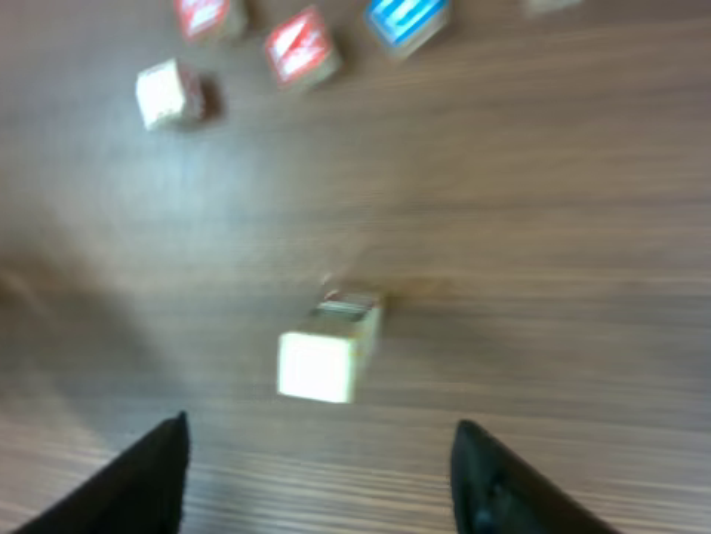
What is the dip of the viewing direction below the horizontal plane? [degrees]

77

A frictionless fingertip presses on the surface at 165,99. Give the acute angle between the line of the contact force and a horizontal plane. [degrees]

89

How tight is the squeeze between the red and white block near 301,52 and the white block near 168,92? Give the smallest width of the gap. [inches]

2.1

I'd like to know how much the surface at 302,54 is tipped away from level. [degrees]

8

